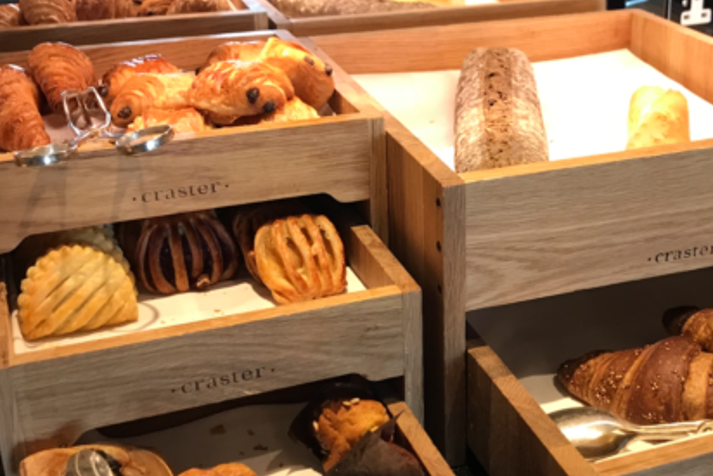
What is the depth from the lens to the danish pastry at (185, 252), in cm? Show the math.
Edges: (129, 261), (237, 244)
True size parallel to the image plane ≈ 11.7 cm
Apparent size = √((237 − 129)² + (261 − 244)²) = 109 px
Focal length ≈ 1060 px
Distance from the camera = focal length × true size / apparent size = 1060 × 11.7 / 109 = 113.8 cm
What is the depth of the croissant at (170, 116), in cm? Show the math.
Edges: (129, 124), (208, 127)
True size parallel to the image plane ≈ 8.2 cm
Apparent size = √((208 − 129)² + (127 − 124)²) = 79 px
Distance from the camera = focal length × true size / apparent size = 1060 × 8.2 / 79 = 110.0 cm
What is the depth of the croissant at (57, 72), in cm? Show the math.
Edges: (29, 52), (62, 109)
True size parallel to the image plane ≈ 7.3 cm
Apparent size = √((62 − 29)² + (109 − 52)²) = 66 px
Distance from the camera = focal length × true size / apparent size = 1060 × 7.3 / 66 = 117.2 cm
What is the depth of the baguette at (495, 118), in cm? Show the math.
Edges: (499, 47), (499, 168)
True size parallel to the image plane ≈ 14.1 cm
Apparent size = 168 − 47 = 121 px
Distance from the camera = focal length × true size / apparent size = 1060 × 14.1 / 121 = 123.5 cm
